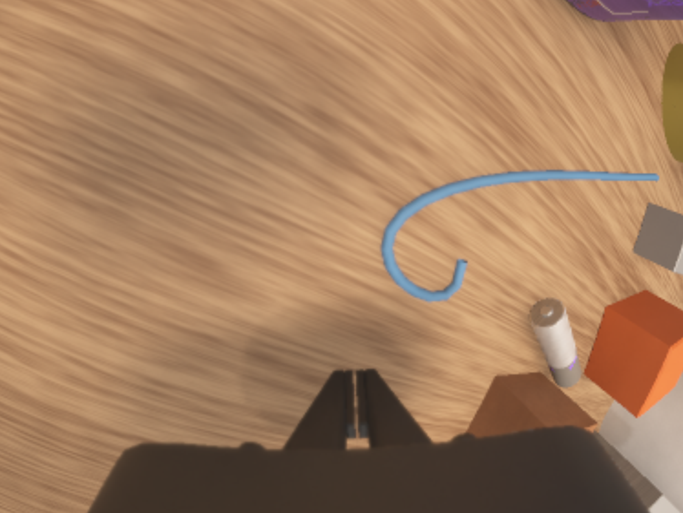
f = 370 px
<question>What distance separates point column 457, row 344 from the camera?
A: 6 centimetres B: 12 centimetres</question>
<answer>B</answer>
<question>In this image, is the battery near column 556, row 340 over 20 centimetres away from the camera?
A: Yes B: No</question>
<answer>B</answer>
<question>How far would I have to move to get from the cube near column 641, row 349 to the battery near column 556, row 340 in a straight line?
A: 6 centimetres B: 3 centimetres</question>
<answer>A</answer>
